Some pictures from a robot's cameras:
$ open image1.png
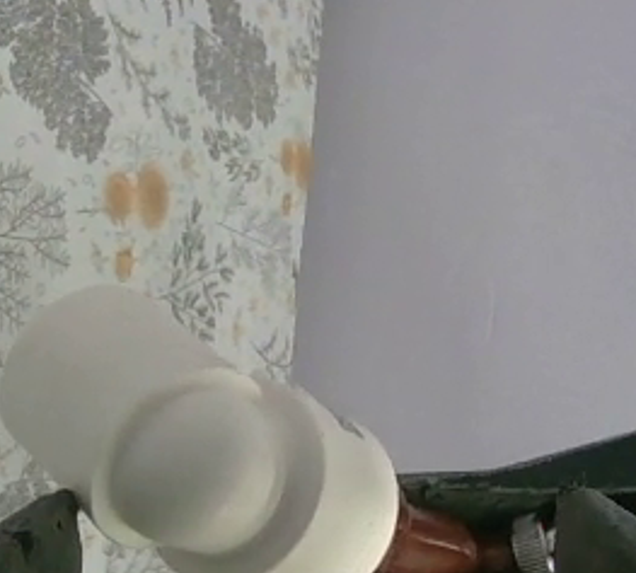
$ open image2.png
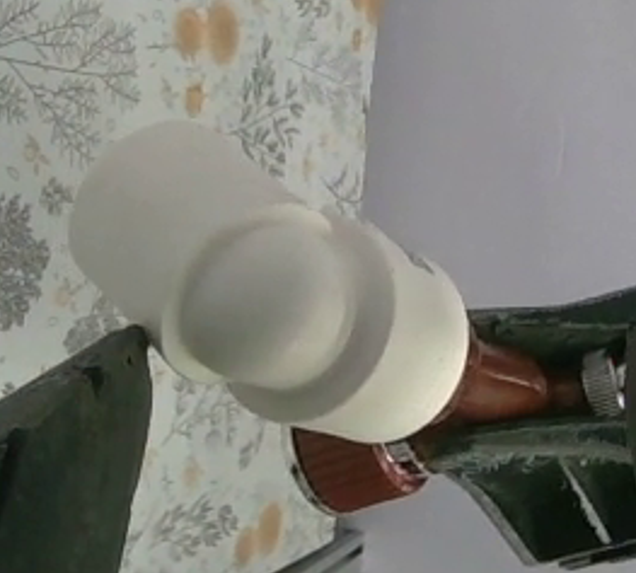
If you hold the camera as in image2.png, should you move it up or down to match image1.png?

Up.

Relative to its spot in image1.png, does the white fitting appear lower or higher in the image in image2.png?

Higher.

